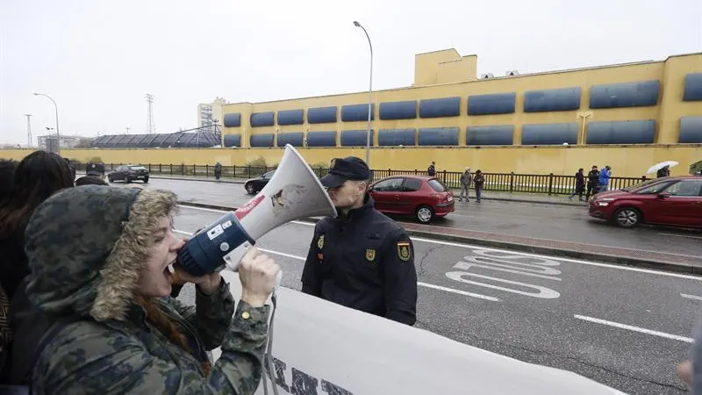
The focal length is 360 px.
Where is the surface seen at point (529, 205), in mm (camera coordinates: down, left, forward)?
(358, -7662, 15625)

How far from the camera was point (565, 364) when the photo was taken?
3.28 meters

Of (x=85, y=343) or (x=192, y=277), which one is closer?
(x=85, y=343)

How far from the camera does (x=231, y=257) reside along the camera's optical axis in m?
1.22

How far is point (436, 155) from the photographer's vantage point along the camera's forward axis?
1088 inches

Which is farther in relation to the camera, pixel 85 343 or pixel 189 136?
pixel 189 136

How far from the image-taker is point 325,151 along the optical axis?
3241 cm

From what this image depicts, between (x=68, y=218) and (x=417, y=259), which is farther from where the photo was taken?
(x=417, y=259)

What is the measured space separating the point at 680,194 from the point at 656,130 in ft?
54.2

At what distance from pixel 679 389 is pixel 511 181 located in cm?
1913

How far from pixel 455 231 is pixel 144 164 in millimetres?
43237

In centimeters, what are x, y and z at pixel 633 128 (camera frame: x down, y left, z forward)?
(-426, -1751, 2253)

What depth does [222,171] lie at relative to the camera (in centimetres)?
3484

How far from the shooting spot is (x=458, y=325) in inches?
160

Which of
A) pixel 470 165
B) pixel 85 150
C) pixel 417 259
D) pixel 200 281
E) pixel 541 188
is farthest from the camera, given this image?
pixel 85 150

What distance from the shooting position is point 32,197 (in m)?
2.22

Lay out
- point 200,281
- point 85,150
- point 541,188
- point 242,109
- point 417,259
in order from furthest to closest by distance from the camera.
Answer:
point 85,150 → point 242,109 → point 541,188 → point 417,259 → point 200,281

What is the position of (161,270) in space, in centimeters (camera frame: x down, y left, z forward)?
(22, 57, 109)

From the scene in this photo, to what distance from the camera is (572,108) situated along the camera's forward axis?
23.8 m

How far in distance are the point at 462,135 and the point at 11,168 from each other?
2806 centimetres

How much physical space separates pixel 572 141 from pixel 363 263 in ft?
86.6

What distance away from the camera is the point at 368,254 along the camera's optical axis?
2248mm

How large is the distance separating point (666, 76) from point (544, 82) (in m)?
6.38
